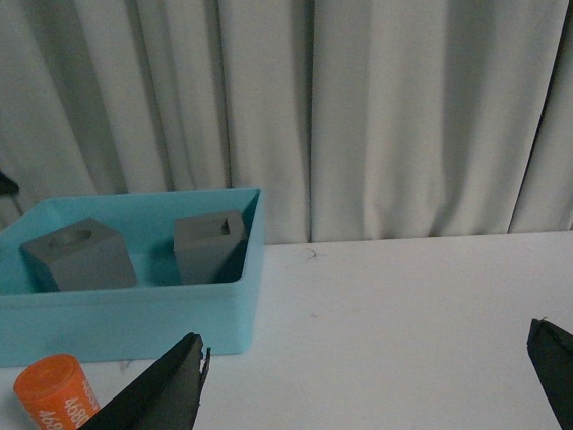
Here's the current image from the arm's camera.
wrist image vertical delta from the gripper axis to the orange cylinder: Down 19 cm.
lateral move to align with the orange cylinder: Left 22 cm.
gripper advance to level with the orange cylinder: 14 cm.
